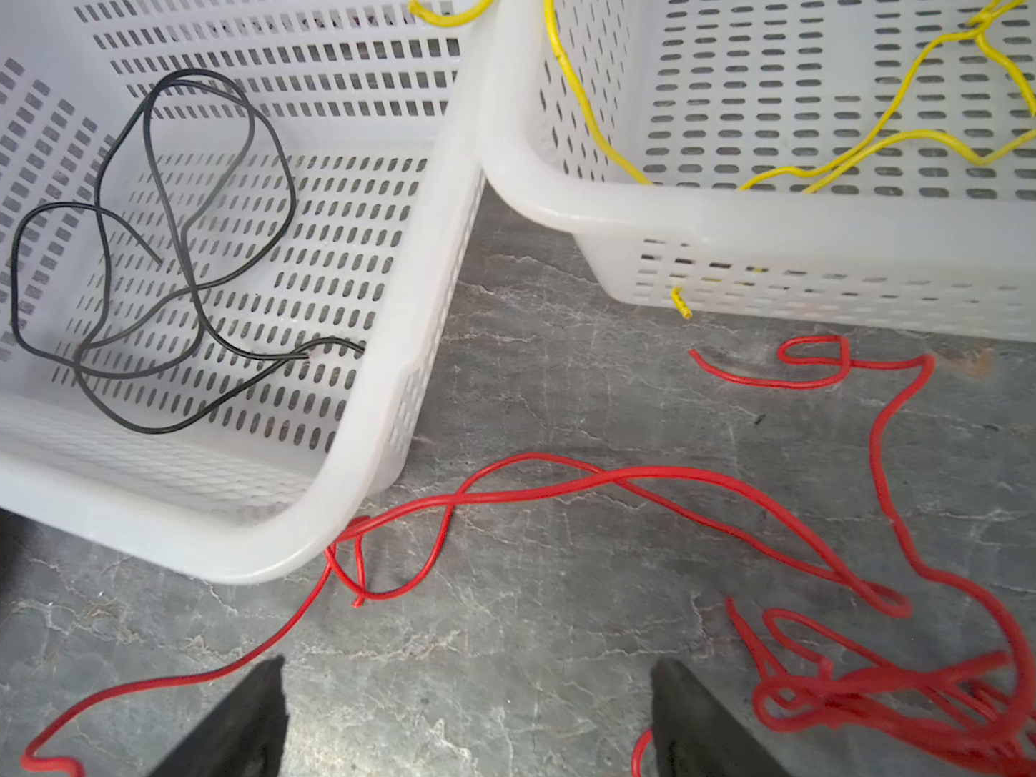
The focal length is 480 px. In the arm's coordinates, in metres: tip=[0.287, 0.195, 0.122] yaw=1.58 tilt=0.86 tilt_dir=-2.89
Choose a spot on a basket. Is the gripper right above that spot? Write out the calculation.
Basket: at (728, 87)
Spot straight below the gripper: (535, 644)
Error right in the image ~ 0.110 m
Error up in the image ~ 0.239 m
Image right, in the arm's axes = (cos(yaw), sin(yaw)) = (cos(1.58), sin(1.58)) = (-0.009, 1.000)
Image up, in the arm's axes = (-sin(yaw), cos(yaw)) = (-1.000, -0.009)
Move = error right * image right + error up * image up = 0.110 * (-0.009, 1.000) + 0.239 * (-1.000, -0.009) = (-0.240, 0.108) m
Target = tip + move = (0.287, 0.195) + (-0.240, 0.108) = (0.047, 0.303) m
Distance to move = sqrt((-0.240)**2 + 0.108**2) = 0.263 m
Lined up (within 0.02 m)? 0.263 >= 0.02, so no
